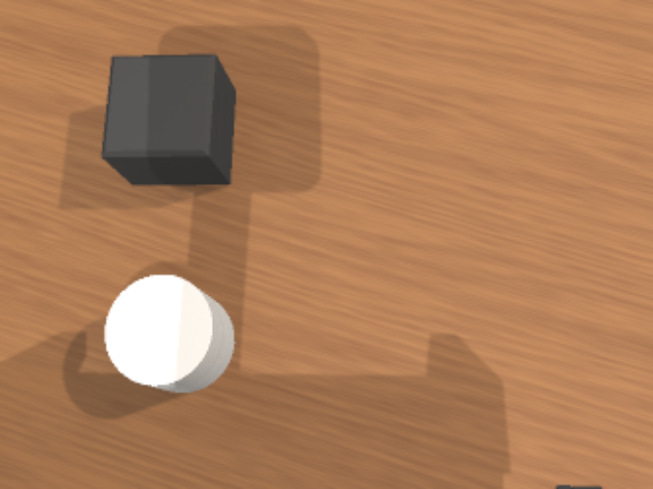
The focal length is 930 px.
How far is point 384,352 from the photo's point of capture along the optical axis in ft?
0.917

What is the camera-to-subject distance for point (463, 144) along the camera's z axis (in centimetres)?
29.1

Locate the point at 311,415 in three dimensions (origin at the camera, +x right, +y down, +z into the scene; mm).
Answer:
(-4, 50, 278)

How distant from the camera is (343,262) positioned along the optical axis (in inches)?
11.30

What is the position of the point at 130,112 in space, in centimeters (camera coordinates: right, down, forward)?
(-5.7, -3.9, 27.1)

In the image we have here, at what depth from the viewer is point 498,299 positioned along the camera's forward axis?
27.9 cm

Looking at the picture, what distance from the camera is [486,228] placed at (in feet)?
0.932

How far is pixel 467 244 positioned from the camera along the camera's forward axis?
284mm

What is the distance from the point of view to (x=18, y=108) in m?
0.311

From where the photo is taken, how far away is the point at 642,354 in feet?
0.889
